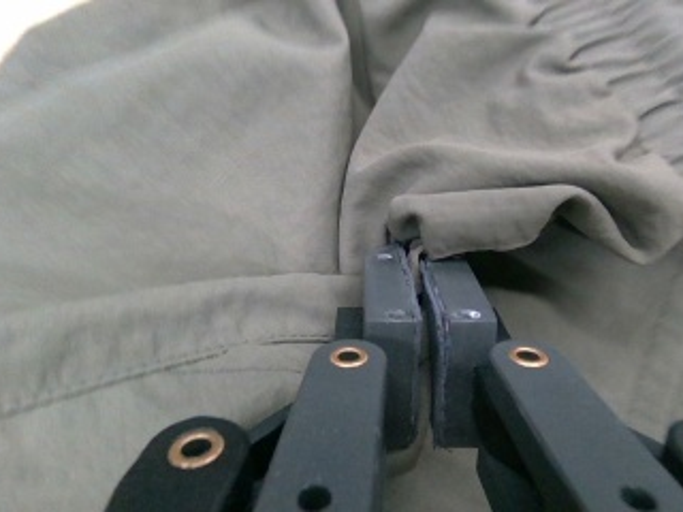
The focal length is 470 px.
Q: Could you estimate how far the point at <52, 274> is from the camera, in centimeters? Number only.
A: 12.8
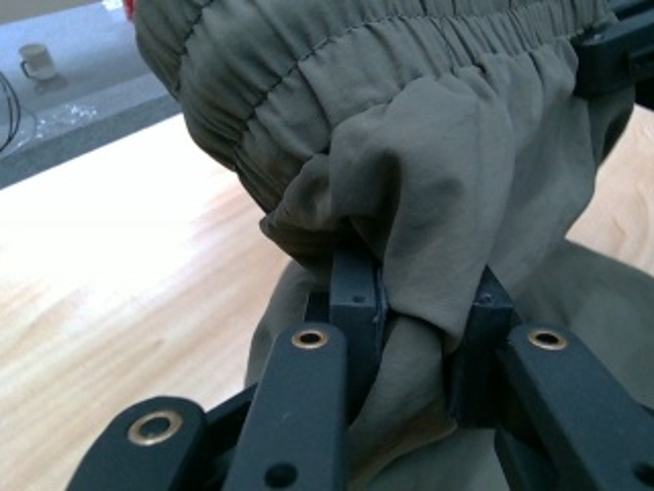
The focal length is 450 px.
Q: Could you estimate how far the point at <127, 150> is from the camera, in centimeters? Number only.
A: 37.8
